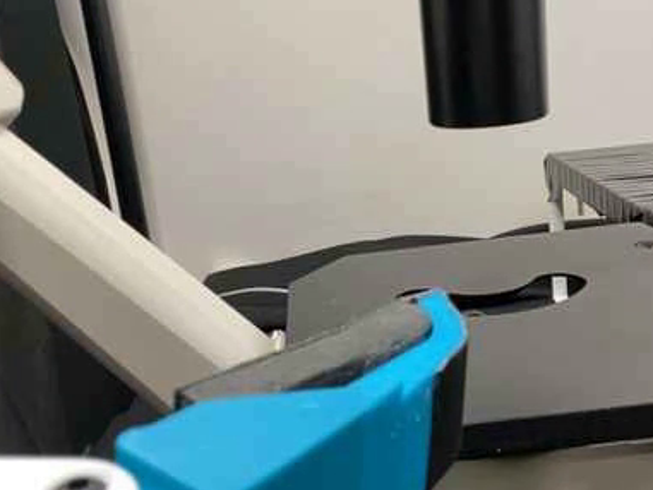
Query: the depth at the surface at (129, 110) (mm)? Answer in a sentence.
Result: The depth is 1102 mm.
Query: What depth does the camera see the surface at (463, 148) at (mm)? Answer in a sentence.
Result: The camera is 1087 mm from the surface at (463, 148).
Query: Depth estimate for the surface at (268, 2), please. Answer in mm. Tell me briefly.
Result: 1050 mm.
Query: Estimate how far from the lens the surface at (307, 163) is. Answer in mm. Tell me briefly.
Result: Roughly 1107 mm from the viewpoint.
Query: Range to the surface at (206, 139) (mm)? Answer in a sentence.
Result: The surface at (206, 139) sits about 1105 mm away.
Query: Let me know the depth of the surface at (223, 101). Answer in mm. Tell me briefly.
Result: 1089 mm or so.
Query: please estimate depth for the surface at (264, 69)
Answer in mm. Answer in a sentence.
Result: I'd estimate 1073 mm.
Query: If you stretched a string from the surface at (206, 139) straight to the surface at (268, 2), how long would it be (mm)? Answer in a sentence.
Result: I get 211 mm.
